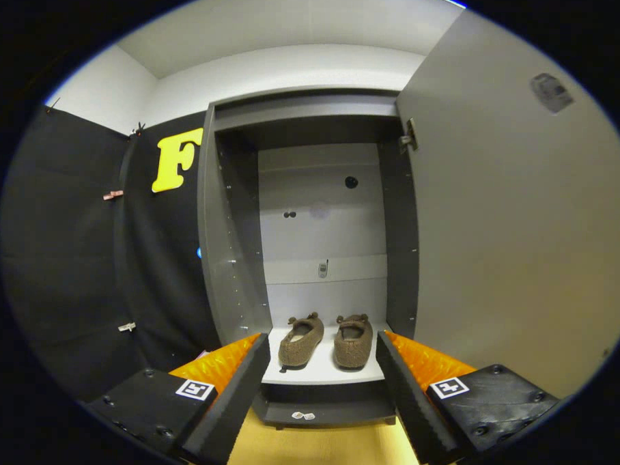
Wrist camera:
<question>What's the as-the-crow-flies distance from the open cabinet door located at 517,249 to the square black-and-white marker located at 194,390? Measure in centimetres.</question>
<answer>25.2 cm.</answer>
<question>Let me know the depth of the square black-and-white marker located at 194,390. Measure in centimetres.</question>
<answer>6.1 cm.</answer>
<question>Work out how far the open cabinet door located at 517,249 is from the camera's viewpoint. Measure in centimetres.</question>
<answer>13.3 cm.</answer>
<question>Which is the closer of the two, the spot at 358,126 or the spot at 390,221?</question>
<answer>The spot at 358,126.</answer>
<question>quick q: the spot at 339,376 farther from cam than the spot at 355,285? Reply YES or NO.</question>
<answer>NO.</answer>
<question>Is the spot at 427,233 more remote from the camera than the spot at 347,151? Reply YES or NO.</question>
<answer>NO.</answer>
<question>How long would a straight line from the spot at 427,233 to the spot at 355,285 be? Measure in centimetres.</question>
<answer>30.2 cm.</answer>
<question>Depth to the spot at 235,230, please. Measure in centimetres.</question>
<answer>42.5 cm.</answer>
